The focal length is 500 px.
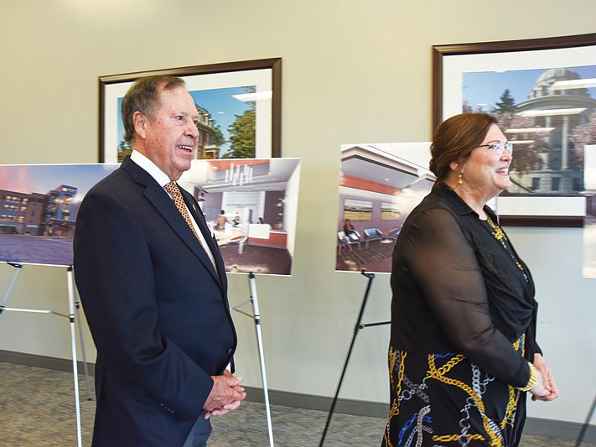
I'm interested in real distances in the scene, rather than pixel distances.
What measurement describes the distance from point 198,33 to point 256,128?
0.89 metres

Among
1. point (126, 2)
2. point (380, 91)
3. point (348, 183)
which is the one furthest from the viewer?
point (126, 2)

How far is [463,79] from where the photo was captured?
315 centimetres

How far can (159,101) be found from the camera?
1379 millimetres

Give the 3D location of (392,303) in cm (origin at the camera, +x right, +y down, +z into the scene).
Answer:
(29, 24, 155)

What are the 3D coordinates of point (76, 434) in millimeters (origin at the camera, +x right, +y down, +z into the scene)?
(-1362, 1295, 3066)

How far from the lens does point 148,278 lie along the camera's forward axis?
1168 mm

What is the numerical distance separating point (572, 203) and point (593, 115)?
52cm

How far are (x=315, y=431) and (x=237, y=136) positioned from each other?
2.07 meters

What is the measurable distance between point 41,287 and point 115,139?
146cm

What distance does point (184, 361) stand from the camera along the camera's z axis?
47.7 inches

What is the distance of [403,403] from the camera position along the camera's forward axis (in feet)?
4.72

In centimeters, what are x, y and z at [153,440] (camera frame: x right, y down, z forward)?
(-35, 53, 122)

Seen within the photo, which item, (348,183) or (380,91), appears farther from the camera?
(380,91)

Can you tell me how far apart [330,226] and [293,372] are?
3.56 feet

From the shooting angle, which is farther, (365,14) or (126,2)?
(126,2)

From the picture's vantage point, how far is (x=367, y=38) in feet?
11.0

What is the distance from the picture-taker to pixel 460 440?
4.38 feet

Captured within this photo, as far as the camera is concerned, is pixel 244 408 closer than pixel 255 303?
No

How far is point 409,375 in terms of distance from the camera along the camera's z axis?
142cm

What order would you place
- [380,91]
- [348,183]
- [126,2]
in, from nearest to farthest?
1. [348,183]
2. [380,91]
3. [126,2]

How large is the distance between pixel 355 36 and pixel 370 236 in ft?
4.74

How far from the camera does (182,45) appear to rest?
3.81 meters
